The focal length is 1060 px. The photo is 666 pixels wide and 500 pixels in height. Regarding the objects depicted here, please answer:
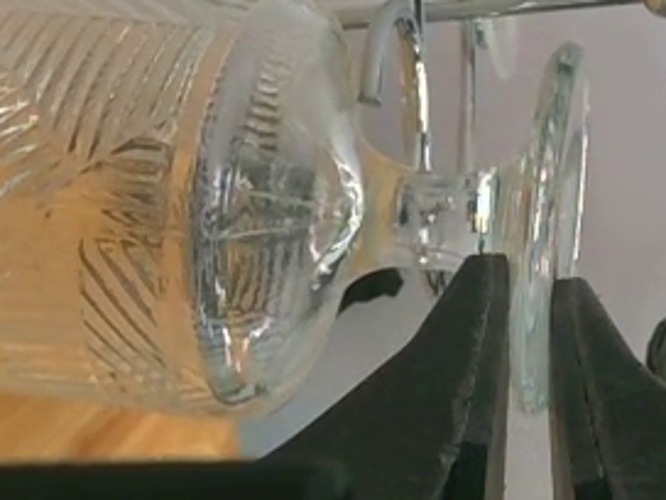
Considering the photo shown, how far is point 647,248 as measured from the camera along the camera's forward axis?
2.182ft

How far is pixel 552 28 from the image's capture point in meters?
0.627

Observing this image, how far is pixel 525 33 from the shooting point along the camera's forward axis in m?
0.634

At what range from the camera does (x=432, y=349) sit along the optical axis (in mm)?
107

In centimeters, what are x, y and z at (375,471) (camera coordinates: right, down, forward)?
(0.3, 1.6, 7.9)

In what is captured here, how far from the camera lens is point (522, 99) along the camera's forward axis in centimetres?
65.1

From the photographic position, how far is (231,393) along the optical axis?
0.528 feet

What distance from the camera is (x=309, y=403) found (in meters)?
0.783

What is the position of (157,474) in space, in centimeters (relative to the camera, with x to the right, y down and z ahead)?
(-0.5, 0.7, 3.7)

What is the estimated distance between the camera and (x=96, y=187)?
0.500 feet

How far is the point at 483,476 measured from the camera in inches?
3.18

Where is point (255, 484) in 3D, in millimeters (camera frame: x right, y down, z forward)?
(-2, 8, 36)
